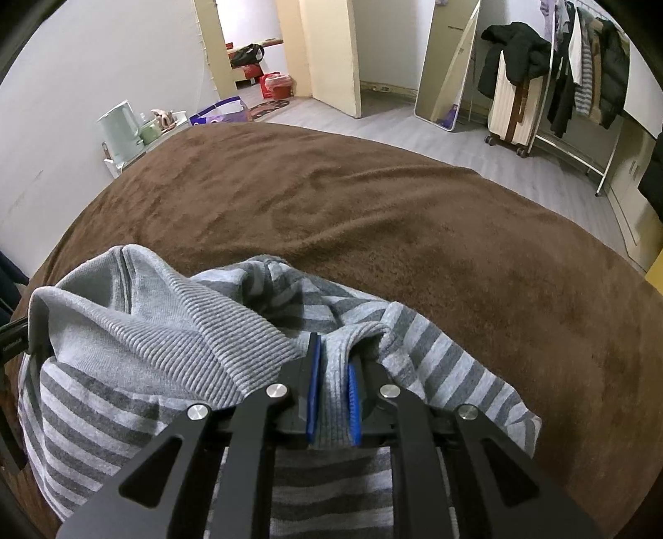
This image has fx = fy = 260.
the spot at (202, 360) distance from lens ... 0.106 metres
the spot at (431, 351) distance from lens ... 0.133 metres
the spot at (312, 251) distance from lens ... 0.191 metres
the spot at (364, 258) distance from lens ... 0.182 metres
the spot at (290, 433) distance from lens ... 0.061 metres
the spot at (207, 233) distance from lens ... 0.220 metres
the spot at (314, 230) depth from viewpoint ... 0.205 metres
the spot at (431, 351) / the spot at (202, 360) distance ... 0.122 metres
